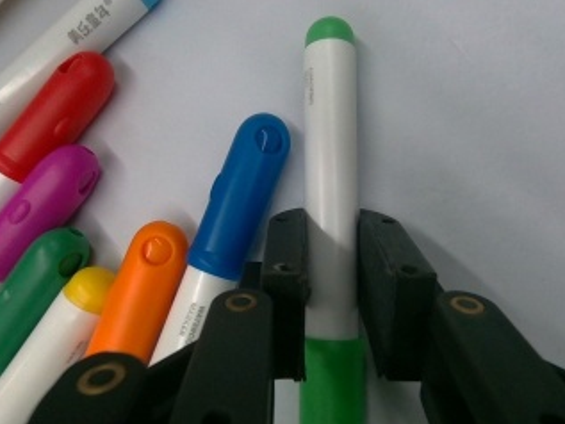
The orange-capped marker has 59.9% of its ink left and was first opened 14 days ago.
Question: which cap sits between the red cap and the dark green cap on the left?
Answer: the purple cap

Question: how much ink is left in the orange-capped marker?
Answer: The orange-capped marker has 59.9% of its ink left.

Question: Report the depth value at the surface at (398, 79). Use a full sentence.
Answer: The picture puts the surface at (398, 79) at a depth of 11.5 centimetres.

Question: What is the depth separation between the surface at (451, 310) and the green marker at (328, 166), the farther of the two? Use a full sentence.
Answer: The green marker at (328, 166) is farther from the camera than the surface at (451, 310) by 2.5 centimetres.

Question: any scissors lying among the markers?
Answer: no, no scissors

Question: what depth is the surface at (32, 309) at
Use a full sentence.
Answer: In camera coordinates, the surface at (32, 309) has a depth of 11.6 centimetres.

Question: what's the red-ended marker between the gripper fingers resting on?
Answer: its ends are green, not red

